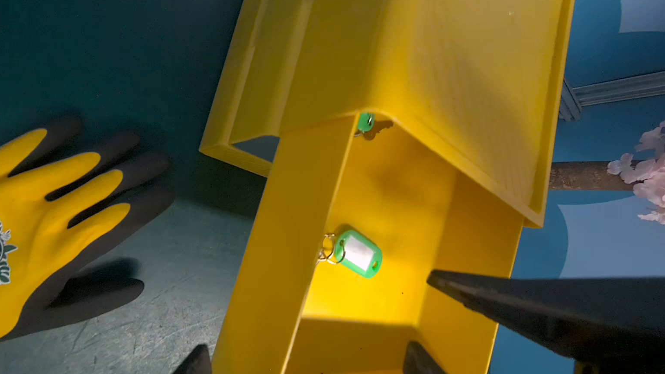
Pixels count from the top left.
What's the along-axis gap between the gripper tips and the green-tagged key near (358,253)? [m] About 0.090 m.
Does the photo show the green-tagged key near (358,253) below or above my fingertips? In the photo, the green-tagged key near (358,253) is above the fingertips.
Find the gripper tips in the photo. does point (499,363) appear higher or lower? Point (499,363) is lower in the photo.
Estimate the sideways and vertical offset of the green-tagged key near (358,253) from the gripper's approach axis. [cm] Move the gripper 3.4 cm to the right and 4.1 cm down.
